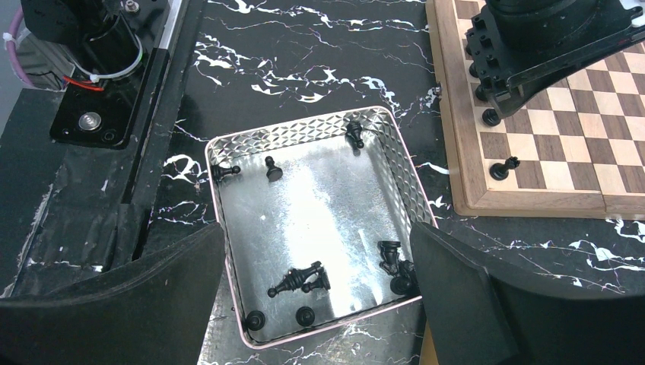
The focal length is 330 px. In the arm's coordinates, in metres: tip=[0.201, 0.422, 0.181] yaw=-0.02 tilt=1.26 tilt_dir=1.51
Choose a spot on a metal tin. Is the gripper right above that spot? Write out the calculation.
Metal tin: at (296, 125)
Spot straight below the gripper: (299, 271)
Gap right in the image ≈ -0.007 m
Gap up in the image ≈ 0.126 m
Image right, in the arm's axes = (cos(yaw), sin(yaw)) = (cos(-0.02), sin(-0.02)) = (1.000, -0.020)
Image up, in the arm's axes = (-sin(yaw), cos(yaw)) = (0.020, 1.000)
Move = gap right × image right + gap up × image up = -0.007 × (1.000, -0.020) + 0.126 × (0.020, 1.000) = (-0.004, 0.126) m
Goal = tip + move = (0.201, 0.422) + (-0.004, 0.126) = (0.197, 0.548) m
Distance to move = √((-0.004)² + 0.126²) = 0.126 m
Lined up (within 0.02 m)? 0.126 ≥ 0.02, so no
